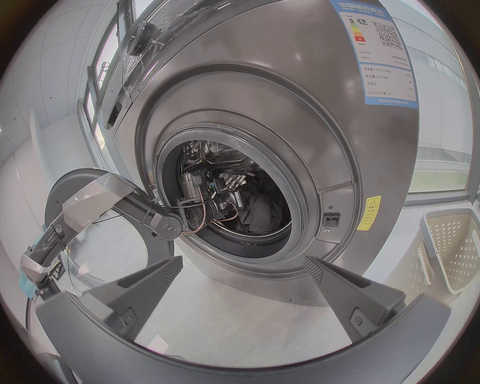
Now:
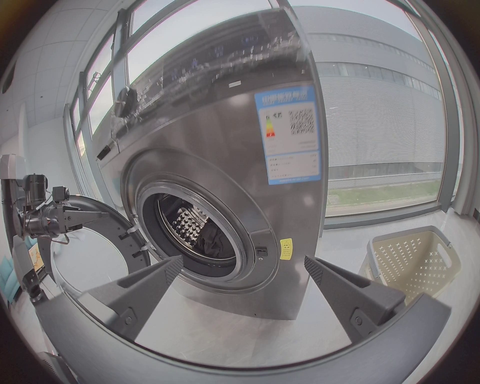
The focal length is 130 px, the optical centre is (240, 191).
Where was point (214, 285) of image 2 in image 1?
[249, 267]
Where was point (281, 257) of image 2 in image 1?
[359, 227]
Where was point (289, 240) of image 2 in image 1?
[378, 199]
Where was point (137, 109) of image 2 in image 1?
[157, 35]
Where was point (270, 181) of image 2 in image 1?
[367, 99]
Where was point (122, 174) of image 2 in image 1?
[137, 130]
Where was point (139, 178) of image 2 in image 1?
[157, 130]
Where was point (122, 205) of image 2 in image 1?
[138, 173]
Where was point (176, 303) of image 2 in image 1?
[201, 285]
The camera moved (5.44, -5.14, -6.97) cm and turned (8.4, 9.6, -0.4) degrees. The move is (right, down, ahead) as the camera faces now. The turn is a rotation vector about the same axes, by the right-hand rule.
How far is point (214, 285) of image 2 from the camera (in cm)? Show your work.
In image 1: (249, 267)
Lens distortion: too large to triangulate
Depth by eye ~ 35.4 cm
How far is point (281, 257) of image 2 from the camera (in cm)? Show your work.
In image 1: (359, 227)
Lens distortion: too large to triangulate
Depth by eye ~ 21.3 cm
